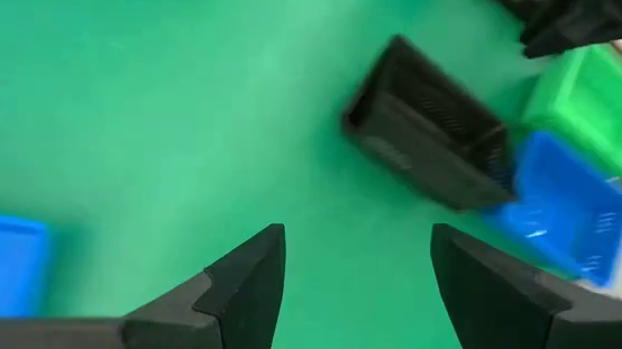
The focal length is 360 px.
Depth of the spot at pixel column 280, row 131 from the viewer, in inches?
14.3 in

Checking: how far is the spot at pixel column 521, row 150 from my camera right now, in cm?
40.4 cm

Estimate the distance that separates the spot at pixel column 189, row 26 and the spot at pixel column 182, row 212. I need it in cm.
17.8 cm

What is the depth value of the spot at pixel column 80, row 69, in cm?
32.5 cm

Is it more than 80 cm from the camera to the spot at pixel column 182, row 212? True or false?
False

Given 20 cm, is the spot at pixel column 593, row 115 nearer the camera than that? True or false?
False

